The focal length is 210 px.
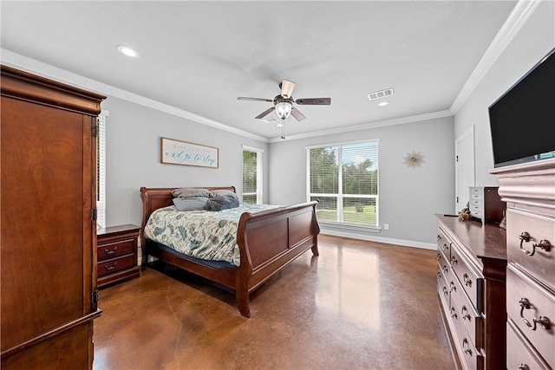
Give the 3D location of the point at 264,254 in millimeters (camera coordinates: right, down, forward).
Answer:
(-145, 799, 2436)

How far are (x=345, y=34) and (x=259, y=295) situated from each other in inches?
110

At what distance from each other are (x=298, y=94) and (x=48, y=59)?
2.94 metres

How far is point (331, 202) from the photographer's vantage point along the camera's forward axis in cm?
524

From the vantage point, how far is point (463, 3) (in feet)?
5.12

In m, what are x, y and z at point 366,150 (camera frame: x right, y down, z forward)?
(1.99, -0.78, 4.73)

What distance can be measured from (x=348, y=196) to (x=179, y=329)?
13.6 feet

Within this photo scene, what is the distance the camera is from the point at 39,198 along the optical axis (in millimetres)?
838

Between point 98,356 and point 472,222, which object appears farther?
point 472,222

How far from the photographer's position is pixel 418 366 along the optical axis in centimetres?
149

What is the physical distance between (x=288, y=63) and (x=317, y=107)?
1502 millimetres

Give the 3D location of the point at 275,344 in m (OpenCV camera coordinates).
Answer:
(-0.02, 1.28, 1.70)

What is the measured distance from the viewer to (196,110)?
390 centimetres

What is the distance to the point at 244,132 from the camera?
17.4ft

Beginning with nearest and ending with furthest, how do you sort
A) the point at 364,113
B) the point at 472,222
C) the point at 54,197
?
the point at 54,197
the point at 472,222
the point at 364,113

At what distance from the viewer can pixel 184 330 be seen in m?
1.86

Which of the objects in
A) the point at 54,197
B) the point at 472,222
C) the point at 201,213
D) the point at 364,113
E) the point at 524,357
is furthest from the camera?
the point at 364,113

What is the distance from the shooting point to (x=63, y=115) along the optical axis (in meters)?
0.90

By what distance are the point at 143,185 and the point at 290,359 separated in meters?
3.20

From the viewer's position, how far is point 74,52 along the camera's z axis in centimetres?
220

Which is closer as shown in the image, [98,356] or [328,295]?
[98,356]

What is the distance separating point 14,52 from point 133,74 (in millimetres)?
1046

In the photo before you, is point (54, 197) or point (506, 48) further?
point (506, 48)
